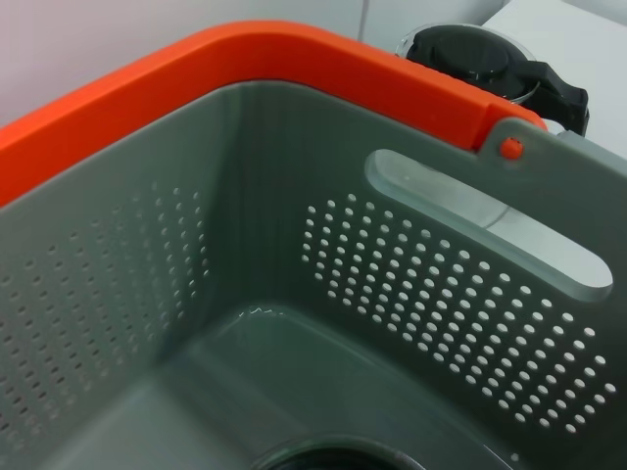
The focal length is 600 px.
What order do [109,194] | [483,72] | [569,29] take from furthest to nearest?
[569,29]
[483,72]
[109,194]

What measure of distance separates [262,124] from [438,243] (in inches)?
3.96

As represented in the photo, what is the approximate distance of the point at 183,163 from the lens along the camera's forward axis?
0.881ft

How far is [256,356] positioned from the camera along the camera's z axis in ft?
1.205

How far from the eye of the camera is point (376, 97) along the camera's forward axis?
25.1 centimetres

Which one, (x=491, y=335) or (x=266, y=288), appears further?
(x=266, y=288)

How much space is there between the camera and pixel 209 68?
0.248m

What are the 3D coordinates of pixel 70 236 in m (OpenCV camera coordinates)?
(-0.095, -0.001, 0.240)

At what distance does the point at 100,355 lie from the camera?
0.997ft

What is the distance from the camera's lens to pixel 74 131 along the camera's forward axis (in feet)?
0.704

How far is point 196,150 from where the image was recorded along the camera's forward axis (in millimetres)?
270

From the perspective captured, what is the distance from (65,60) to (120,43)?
27mm

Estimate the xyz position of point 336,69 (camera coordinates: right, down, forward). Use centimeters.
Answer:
(1.2, -7.2, 25.2)

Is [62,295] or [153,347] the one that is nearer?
[62,295]

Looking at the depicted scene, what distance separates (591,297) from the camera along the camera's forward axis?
0.816ft

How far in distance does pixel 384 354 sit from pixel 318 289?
0.058 meters

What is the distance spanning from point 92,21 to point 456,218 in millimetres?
176

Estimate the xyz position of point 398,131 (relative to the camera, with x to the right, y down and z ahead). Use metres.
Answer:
(0.039, -0.046, 0.257)

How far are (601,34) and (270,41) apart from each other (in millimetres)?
530

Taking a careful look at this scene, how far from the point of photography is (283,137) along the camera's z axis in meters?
0.285

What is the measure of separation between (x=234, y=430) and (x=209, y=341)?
0.196 ft

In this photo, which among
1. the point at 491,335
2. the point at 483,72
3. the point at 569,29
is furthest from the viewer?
the point at 569,29

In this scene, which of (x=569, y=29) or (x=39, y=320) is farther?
(x=569, y=29)
